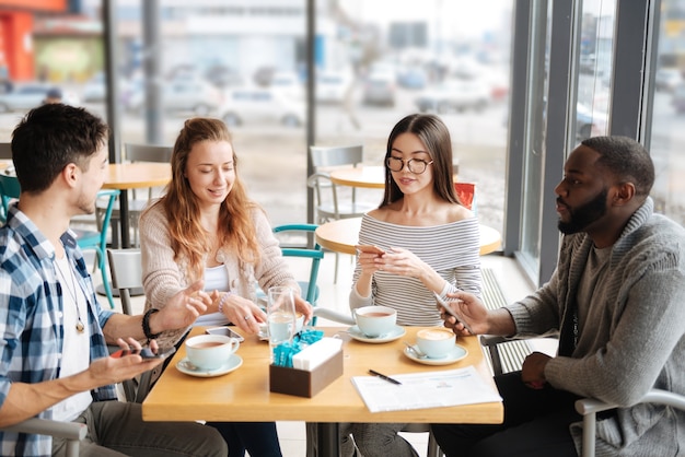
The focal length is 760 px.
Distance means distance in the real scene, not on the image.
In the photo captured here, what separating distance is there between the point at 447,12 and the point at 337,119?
126 cm

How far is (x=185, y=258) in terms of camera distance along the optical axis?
2.47 meters

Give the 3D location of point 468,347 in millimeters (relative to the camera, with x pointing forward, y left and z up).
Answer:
(2016, -334, -314)

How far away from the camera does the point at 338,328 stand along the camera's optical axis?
218 centimetres

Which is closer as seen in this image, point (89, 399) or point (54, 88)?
point (89, 399)

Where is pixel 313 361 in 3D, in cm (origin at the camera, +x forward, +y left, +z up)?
(169, 6, -29)

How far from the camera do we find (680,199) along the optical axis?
274 centimetres

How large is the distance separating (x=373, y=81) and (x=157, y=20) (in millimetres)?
1975

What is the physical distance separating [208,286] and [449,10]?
4.45 metres

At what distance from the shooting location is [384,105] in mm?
6469

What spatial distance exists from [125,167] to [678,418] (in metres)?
4.46

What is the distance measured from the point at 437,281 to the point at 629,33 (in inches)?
56.6

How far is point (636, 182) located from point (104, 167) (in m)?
1.36

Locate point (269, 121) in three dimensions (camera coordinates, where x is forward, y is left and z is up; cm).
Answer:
(661, 63, 93)

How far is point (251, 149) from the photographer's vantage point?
21.9ft

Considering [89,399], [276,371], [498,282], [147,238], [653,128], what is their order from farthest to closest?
[498,282] > [653,128] > [147,238] > [89,399] > [276,371]

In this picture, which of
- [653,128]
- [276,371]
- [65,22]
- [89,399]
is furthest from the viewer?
[65,22]

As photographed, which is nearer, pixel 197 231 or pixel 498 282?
pixel 197 231

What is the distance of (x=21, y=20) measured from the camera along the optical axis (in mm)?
6680

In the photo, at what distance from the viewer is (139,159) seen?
5.90m

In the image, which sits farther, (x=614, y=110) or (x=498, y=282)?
(x=498, y=282)

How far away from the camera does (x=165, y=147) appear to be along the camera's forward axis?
19.2ft

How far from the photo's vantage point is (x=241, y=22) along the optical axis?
21.6 feet
